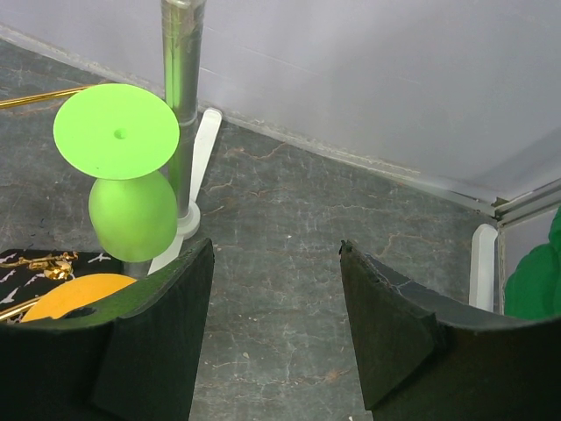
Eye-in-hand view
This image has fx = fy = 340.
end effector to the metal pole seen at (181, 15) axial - 10 cm
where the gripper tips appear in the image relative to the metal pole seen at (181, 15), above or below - below
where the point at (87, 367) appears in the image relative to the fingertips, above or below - below
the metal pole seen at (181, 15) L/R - left
